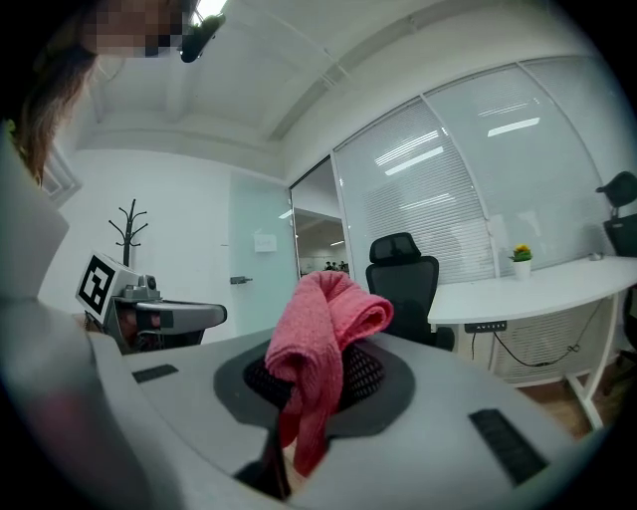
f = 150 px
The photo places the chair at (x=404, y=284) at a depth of 3.0 feet.
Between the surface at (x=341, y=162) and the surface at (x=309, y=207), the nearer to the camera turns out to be the surface at (x=341, y=162).
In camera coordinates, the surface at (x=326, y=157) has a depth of 5.4 feet.
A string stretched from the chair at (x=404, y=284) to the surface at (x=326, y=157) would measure 5.3 feet.
